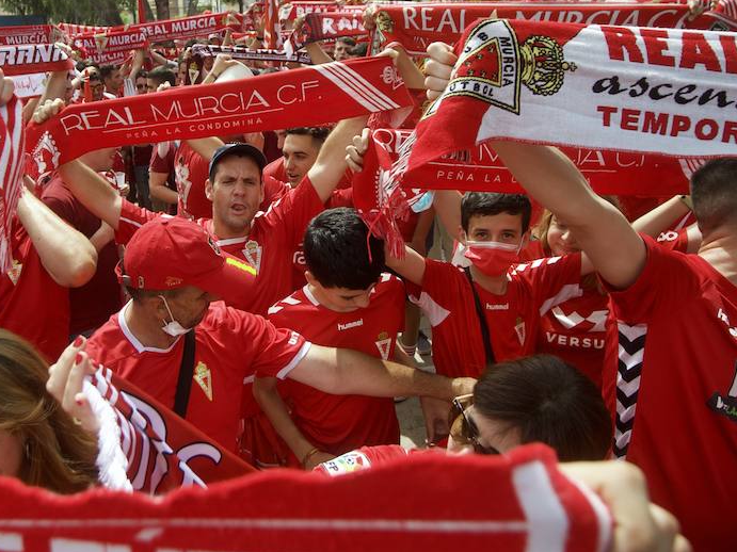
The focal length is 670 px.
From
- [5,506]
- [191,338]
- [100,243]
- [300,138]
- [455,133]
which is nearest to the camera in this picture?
[5,506]

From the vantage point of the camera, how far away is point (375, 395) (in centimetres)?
286

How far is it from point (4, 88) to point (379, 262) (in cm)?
162

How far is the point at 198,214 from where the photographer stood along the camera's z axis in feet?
16.1

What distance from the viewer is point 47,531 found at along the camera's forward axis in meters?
0.90

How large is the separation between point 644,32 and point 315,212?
6.69 ft

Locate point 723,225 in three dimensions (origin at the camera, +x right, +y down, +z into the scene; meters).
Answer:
(1.11, -0.18, 2.41)

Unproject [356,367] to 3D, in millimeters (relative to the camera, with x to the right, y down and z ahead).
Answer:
(-69, 358, 2777)

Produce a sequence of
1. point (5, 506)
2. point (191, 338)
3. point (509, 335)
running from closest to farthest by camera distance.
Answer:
point (5, 506), point (191, 338), point (509, 335)

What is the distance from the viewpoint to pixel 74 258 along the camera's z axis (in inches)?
104

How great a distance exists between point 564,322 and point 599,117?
1.33 metres

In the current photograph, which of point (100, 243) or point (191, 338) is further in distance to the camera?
point (100, 243)

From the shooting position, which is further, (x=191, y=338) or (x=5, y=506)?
(x=191, y=338)

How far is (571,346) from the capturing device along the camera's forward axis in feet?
10.9

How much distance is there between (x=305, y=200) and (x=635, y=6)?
8.71 ft

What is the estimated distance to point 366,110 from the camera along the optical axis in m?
3.63

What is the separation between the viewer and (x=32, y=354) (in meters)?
1.88

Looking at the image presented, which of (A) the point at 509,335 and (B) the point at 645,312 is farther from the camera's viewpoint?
(A) the point at 509,335

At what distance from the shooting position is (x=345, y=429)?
9.54ft

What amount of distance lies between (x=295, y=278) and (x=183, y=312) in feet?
5.25

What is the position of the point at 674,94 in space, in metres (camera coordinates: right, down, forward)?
(0.90, -0.56, 2.18)

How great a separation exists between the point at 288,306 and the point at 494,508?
7.63 feet

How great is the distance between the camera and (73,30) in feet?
36.0
